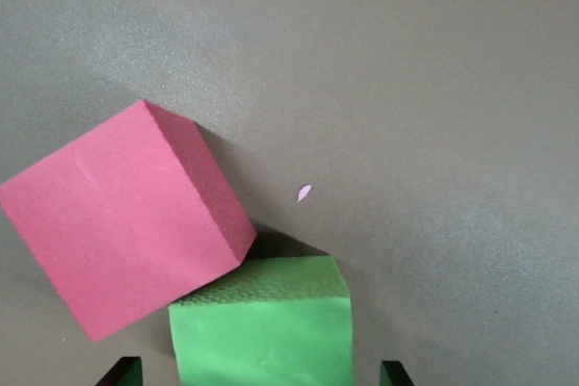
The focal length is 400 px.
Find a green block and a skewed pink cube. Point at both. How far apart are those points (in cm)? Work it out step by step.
Green block: at (261, 337), depth ≈ 13.4 cm
Skewed pink cube: at (130, 217), depth ≈ 12.7 cm
Gap across the image ≈ 5.7 cm
Depth gap = 13.4 − 12.7 = 0.7 cm
Distance = √(gap across the image² + depth gap²) = √(5.7² + 0.7²) = 5.7 cm
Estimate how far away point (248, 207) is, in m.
0.188
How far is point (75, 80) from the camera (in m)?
0.179
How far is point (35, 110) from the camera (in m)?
0.181
